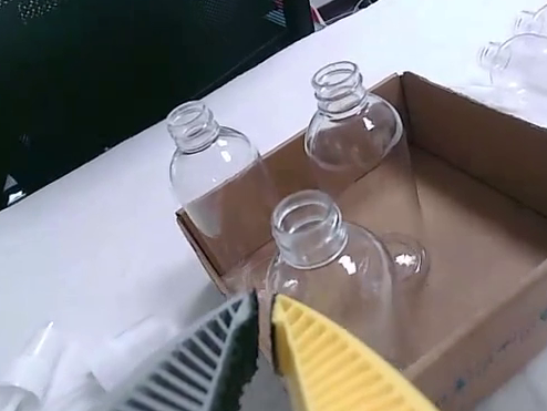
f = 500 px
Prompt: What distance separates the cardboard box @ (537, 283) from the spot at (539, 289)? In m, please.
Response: 0.005 m.

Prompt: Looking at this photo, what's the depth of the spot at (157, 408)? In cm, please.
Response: 9.0 cm.

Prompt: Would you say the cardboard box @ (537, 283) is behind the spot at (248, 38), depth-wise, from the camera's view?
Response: No.

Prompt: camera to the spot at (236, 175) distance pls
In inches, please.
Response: 9.9 in.

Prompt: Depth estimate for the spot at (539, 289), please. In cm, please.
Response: 18.9 cm.

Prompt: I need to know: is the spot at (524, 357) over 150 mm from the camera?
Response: Yes.

